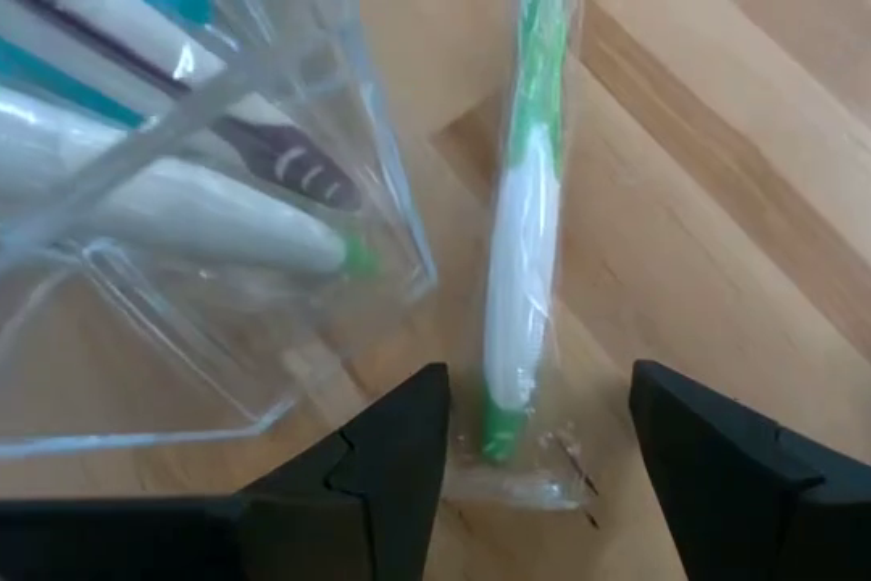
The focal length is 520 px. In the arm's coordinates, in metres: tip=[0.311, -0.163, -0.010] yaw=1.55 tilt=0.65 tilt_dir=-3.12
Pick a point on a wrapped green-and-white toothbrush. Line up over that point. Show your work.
Wrapped green-and-white toothbrush: pixel (518, 307)
Spot straight below the gripper: (549, 377)
Offset right in the image ≈ -0.006 m
Offset up in the image ≈ 0.012 m
Image right, in the arm's axes = (cos(yaw), sin(yaw)) = (cos(1.55), sin(1.55)) = (0.021, 1.000)
Image up, in the arm's axes = (-sin(yaw), cos(yaw)) = (-1.000, 0.021)
Move = offset right × image right + offset up × image up = -0.006 × (0.021, 1.000) + 0.012 × (-1.000, 0.021) = (-0.012, -0.006) m
Goal = tip + move = (0.311, -0.163) + (-0.012, -0.006) = (0.299, -0.169) m
Length of the move = √((-0.012)² + (-0.006)²) = 0.013 m
Already lined up (within 0.02 m)? 0.013 < 0.02, so yes
